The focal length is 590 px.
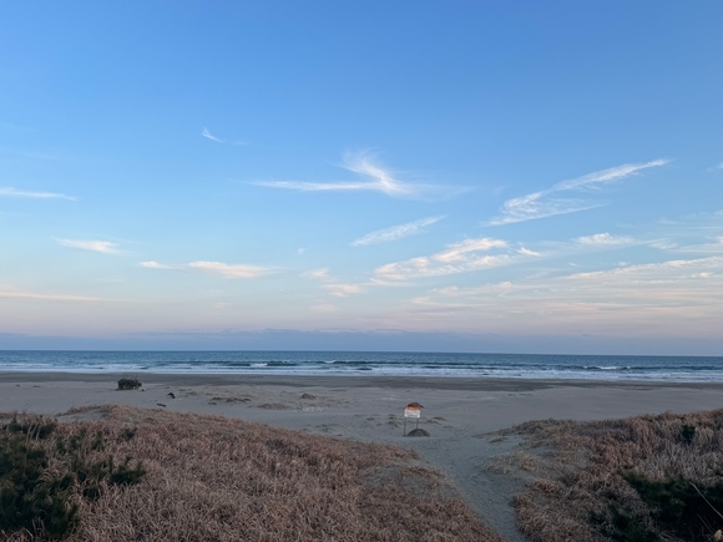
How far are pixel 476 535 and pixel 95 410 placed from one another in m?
10.9

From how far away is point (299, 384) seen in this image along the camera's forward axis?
40.3 m

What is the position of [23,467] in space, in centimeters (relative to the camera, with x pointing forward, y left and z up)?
(668, 386, -225)

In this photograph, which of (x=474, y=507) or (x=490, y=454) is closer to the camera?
(x=474, y=507)

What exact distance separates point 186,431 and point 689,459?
28.4 ft

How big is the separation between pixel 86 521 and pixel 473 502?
17.1ft

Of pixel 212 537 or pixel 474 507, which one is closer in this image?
pixel 212 537

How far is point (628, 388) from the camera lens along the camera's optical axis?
3995 centimetres

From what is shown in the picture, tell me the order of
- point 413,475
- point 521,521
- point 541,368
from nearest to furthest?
point 521,521
point 413,475
point 541,368

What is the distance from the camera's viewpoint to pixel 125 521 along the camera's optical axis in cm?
607

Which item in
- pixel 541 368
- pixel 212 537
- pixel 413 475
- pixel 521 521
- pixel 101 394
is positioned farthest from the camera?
pixel 541 368

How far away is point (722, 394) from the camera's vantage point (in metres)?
35.5

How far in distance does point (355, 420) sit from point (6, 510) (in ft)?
44.7

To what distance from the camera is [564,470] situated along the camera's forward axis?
9.93 meters

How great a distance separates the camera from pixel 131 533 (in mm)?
5877

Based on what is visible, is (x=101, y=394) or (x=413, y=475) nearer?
(x=413, y=475)

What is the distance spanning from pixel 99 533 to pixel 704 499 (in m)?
6.42

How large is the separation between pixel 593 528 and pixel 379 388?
30133mm

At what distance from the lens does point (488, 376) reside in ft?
177

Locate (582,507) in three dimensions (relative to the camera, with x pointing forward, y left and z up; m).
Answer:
(8.04, -2.96, -3.17)

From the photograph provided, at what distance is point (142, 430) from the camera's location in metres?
10.3

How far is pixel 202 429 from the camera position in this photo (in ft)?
37.6

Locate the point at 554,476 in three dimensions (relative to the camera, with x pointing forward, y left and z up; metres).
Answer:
(9.62, -3.09, -3.31)
